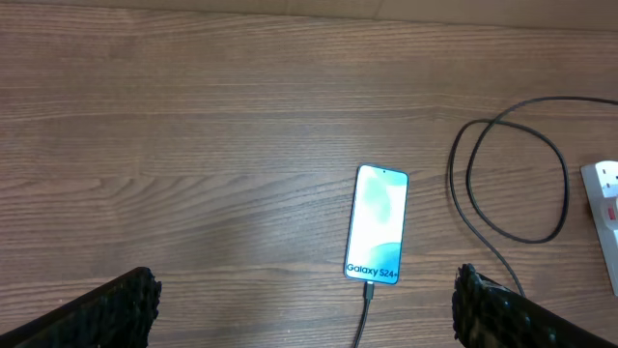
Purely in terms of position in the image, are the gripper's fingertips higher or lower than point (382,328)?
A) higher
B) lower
A) higher
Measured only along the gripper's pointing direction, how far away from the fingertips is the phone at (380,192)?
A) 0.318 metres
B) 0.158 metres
A) 0.318 metres
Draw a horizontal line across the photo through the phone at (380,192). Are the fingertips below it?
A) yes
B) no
A) yes
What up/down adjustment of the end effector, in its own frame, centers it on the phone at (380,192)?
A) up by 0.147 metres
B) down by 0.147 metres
B) down by 0.147 metres
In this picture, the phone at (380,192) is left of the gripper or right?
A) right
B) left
A) right
